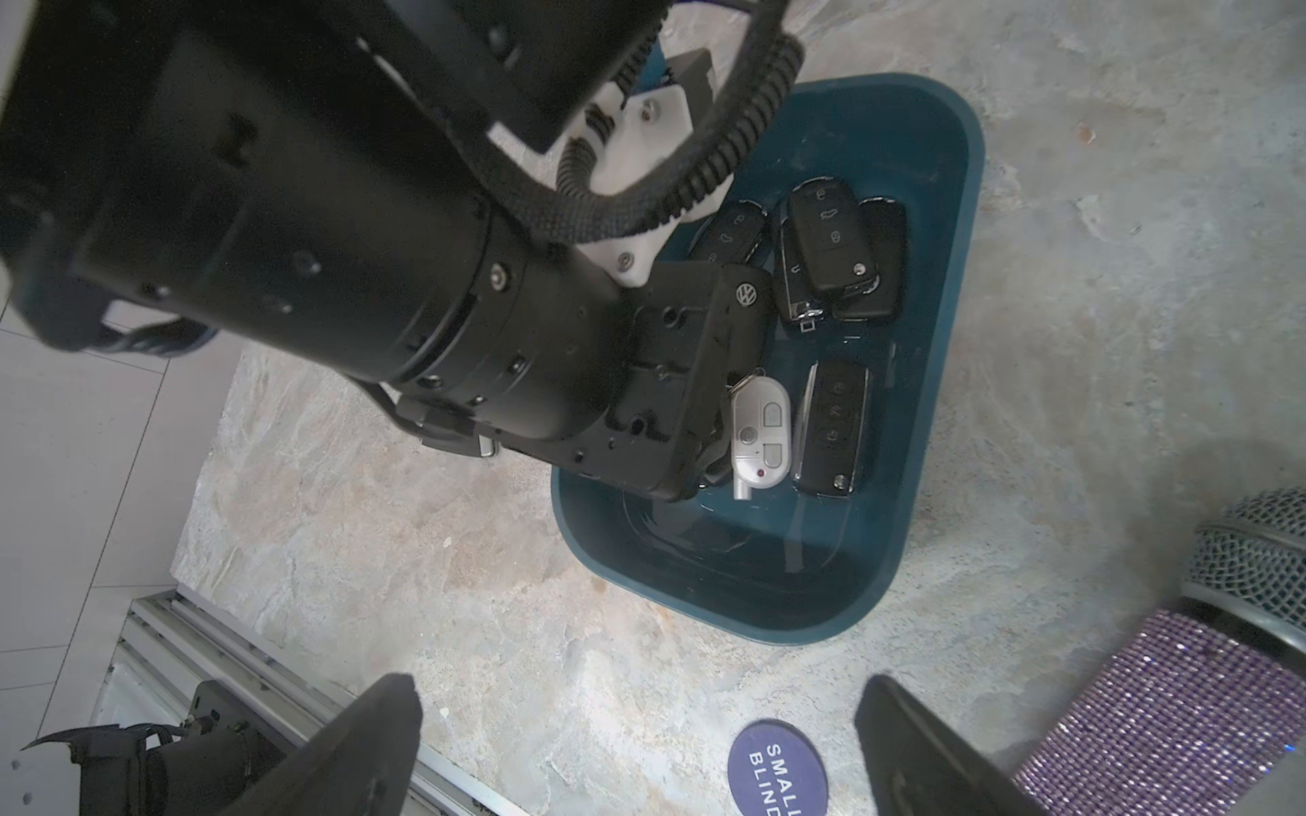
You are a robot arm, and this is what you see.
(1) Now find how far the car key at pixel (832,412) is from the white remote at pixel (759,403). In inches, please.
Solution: 1.4 inches
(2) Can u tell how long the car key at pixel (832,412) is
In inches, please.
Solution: I make the car key at pixel (832,412) about 2.6 inches.
